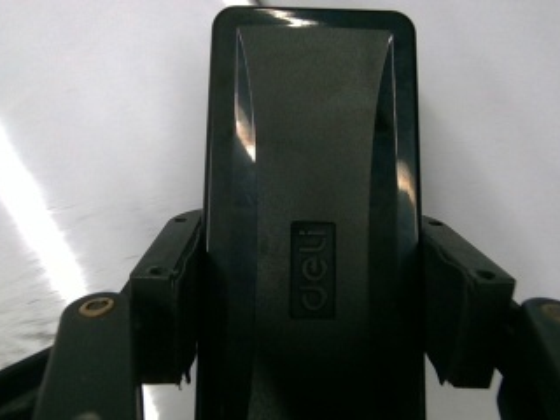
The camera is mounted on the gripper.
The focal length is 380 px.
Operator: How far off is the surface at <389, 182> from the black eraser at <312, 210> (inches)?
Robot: Roughly 0.6in in a straight line.
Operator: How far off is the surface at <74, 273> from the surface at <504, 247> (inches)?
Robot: Roughly 5.2in in a straight line.
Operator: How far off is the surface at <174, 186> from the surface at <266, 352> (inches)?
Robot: Roughly 2.4in in a straight line.
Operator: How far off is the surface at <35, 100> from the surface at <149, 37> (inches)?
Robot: Roughly 1.6in in a straight line.
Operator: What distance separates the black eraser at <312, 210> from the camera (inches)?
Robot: Its depth is about 2.9in.
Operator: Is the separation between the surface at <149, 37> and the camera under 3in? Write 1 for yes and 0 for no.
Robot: 0
